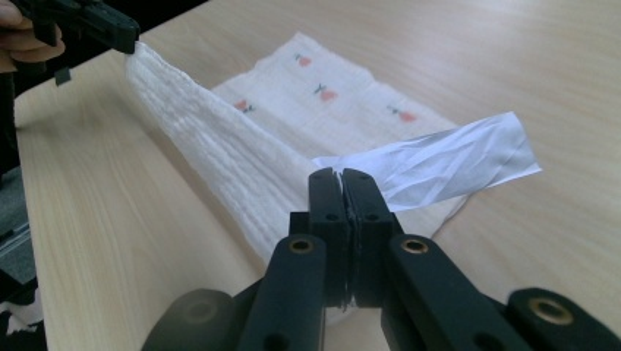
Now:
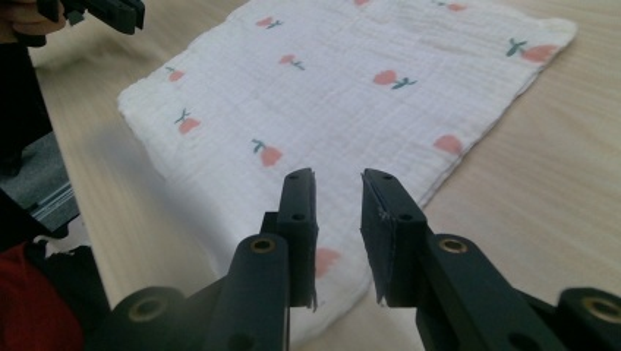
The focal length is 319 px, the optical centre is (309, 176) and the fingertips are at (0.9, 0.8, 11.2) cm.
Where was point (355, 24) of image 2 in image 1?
[318, 120]
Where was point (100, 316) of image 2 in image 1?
out of view
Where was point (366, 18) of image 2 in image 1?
[329, 115]
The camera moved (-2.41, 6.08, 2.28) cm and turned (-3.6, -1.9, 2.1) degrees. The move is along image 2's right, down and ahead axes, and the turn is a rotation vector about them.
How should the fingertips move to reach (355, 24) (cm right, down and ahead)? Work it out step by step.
In image 1: (318, 120)
Lens distortion: small
Without the rotation = (318, 120) rotated by (3.6, 1.9, -2.1) degrees = (326, 98)
Shift in y = 98 - 24 = 74 px
Pixels from centre = 98 - 176 = -78 px
Depth = (focal length × move down - pixels from centre × move ahead) / shift = (319 × 6.08 - (-78) × 2.28) / 74 = (1939.52 - (-177.84)) / 74 = 2117.36 / 74 = 28.6 cm
Right of the camera ≈ 4.2 cm
Down from the camera ≈ -13.8 cm
Offset = (right, down, depth) - fingertips = (4.2, -13.8, 28.6) - (0.9, 0.8, 11.2) = (3.3, -14.6, 17.4) cm
Would the fingertips close on that exact spot? no
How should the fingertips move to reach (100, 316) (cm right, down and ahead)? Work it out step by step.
In image 1: out of view, so can't triangulate
Depth ≈ 23.7 cm
Right of the camera ≈ -15.7 cm
Down from the camera ≈ 10.6 cm
Offset = (right, down, depth) - fingertips = (-15.7, 10.6, 23.7) - (0.9, 0.8, 11.2) = (-16.6, 9.8, 12.5) cm
Would the fingertips close on that exact spot? no
